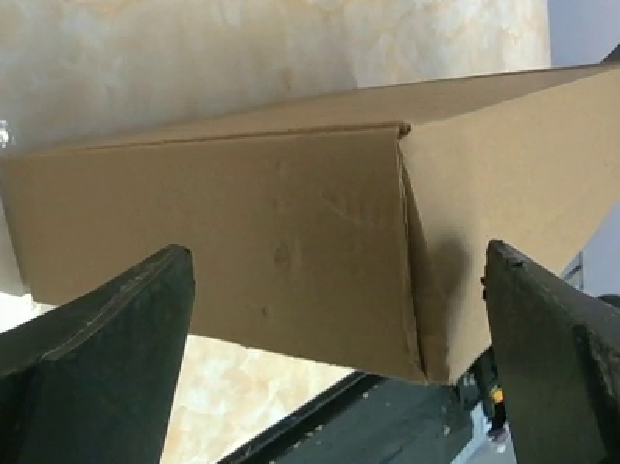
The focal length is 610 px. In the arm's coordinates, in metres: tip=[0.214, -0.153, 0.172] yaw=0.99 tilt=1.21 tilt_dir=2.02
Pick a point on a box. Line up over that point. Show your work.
Box: at (335, 217)
Going straight down, the gripper lands at: (335, 258)
Offset right in the picture ≈ -0.008 m
Offset up in the picture ≈ 0.010 m
Picture right, in the arm's axes = (cos(yaw), sin(yaw)) = (cos(0.99), sin(0.99)) = (0.549, 0.836)
Picture up, in the arm's axes = (-sin(yaw), cos(yaw)) = (-0.836, 0.549)
Move = offset right × picture right + offset up × picture up = -0.008 × (0.549, 0.836) + 0.010 × (-0.836, 0.549) = (-0.013, -0.001) m
Goal = tip + move = (0.214, -0.153) + (-0.013, -0.001) = (0.201, -0.154) m
Length of the move = √((-0.013)² + (-0.001)²) = 0.013 m
Lined up already (within 0.02 m)? 0.013 < 0.02, so yes
